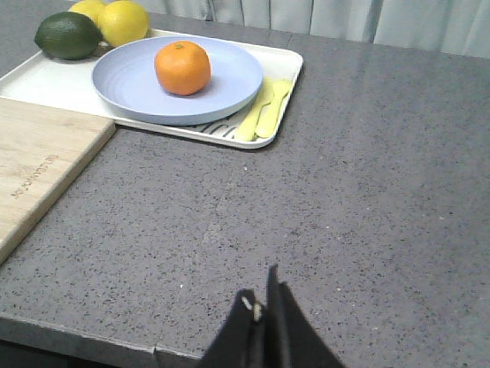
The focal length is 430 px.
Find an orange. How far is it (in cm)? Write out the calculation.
Location: (181, 67)
Edge pixels: (155, 68), (210, 68)
Apparent span = 210 - 155 = 55 px
Physical span ~ 7.1 cm
Distance from the camera = focal length * physical span / apparent span = 430 * 7.1 / 55 = 55.5 cm
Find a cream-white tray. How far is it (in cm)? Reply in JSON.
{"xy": [38, 84], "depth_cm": 59.8}
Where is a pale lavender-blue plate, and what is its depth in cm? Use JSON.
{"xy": [233, 84], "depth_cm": 61.2}
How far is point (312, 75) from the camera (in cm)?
66.3
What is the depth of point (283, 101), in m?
0.60
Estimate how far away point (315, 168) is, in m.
0.50
